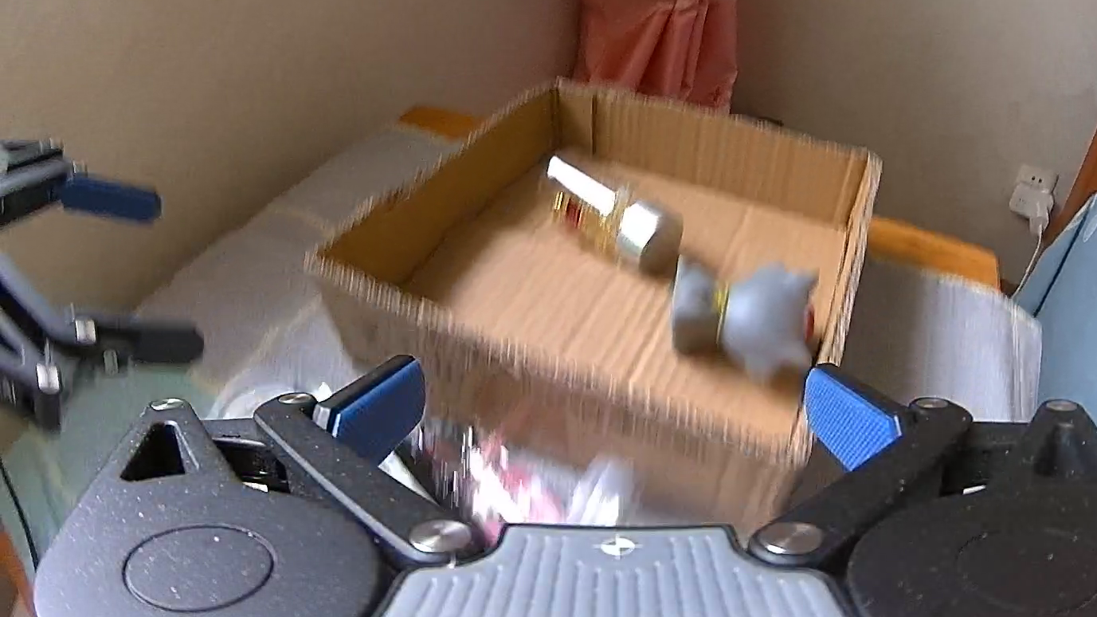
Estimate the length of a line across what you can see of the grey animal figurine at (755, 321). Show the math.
Real size ≈ 7.1 cm
Edges: (671, 315), (812, 326)
Size in the image = √((812 - 671)² + (326 - 315)²) = 141 px
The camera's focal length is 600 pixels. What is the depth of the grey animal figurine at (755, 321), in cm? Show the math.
Distance = focal length × real size / size in the image = 600 × 7.1 / 141 = 30.2 cm
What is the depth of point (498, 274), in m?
0.36
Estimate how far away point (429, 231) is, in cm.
36.0
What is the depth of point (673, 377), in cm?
29.9
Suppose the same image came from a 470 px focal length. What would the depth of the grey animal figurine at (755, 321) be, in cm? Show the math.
Distance = focal length × real size / size in the image = 470 × 7.1 / 141 = 23.7 cm
